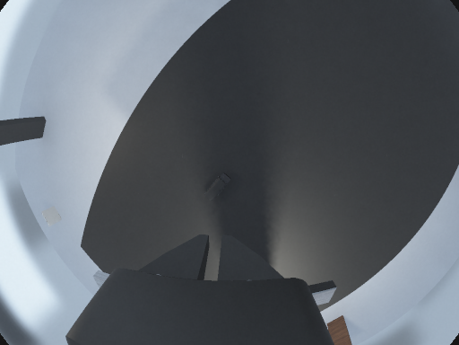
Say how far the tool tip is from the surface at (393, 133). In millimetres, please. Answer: about 305 mm
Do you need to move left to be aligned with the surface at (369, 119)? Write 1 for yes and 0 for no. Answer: 0
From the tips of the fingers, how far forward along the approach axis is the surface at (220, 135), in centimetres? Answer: about 14.4 cm
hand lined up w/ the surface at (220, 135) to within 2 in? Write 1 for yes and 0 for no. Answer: 0
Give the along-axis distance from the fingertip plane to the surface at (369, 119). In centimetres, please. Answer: about 10.8 cm
